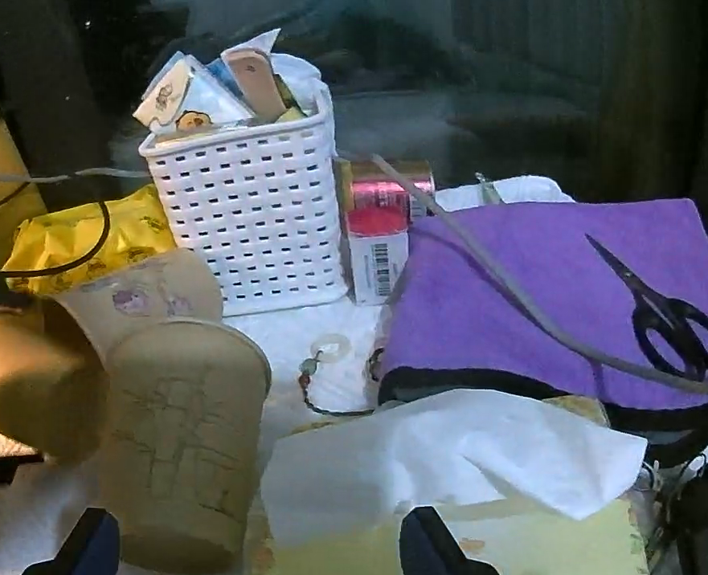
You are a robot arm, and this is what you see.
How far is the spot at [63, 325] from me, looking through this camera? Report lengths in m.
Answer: 0.217 m
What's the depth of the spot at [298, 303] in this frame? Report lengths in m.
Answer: 0.297 m
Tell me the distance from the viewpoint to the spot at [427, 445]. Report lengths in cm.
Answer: 12.5 cm
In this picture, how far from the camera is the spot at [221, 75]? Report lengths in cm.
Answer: 26.0 cm
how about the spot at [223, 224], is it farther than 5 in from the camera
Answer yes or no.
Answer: yes
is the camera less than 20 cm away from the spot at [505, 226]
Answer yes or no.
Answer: no
